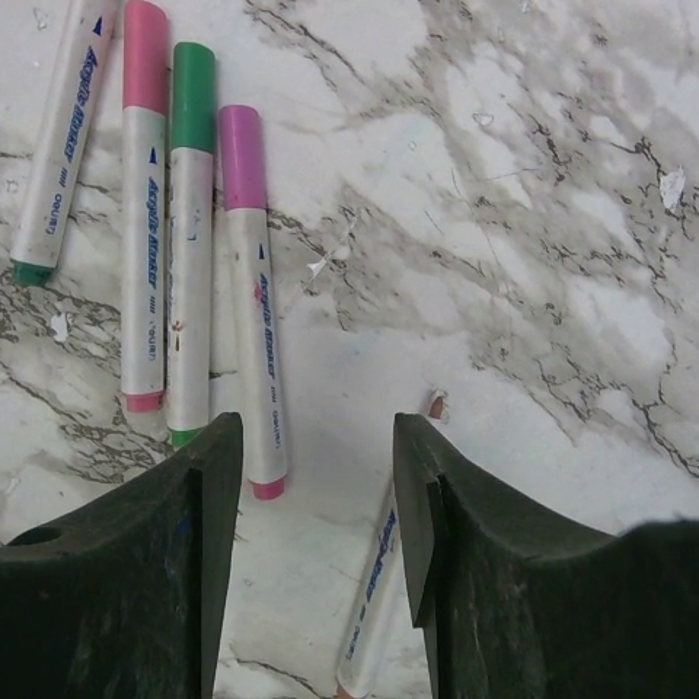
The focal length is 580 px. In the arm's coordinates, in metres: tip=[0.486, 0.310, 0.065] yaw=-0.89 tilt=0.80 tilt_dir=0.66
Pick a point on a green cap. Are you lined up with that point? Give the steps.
Green cap: pixel (194, 61)
Spot straight below the gripper: (319, 396)
Gap right in the picture ~ -0.036 m
Gap up in the picture ~ 0.102 m
Picture right, in the arm's axes = (cos(yaw), sin(yaw)) = (cos(-0.89), sin(-0.89)) = (0.629, -0.777)
Picture up, in the arm's axes = (-sin(yaw), cos(yaw)) = (0.777, 0.629)
Move = gap right * picture right + gap up * picture up = -0.036 * (0.629, -0.777) + 0.102 * (0.777, 0.629) = (0.057, 0.092) m
Goal = tip + move = (0.486, 0.310) + (0.057, 0.092) = (0.543, 0.402) m
Length of the move = sqrt(0.057**2 + 0.092**2) = 0.108 m
Lined up (within 0.02 m)? 0.108 >= 0.02, so no
